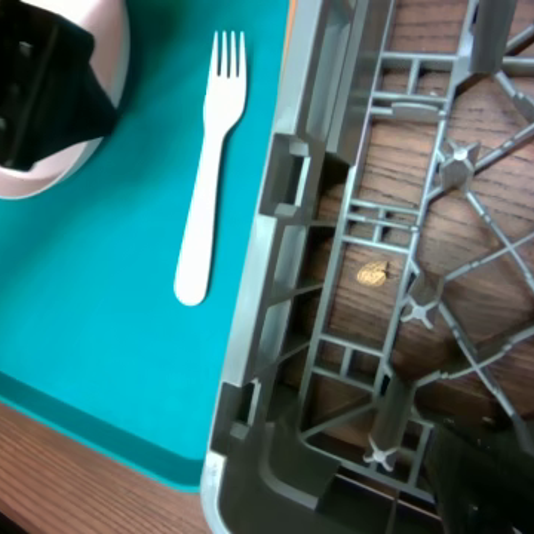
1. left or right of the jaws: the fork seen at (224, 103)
right
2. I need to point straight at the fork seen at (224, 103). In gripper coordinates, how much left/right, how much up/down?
right: 11 mm, up: 41 mm
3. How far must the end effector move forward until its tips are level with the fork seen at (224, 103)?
220 mm
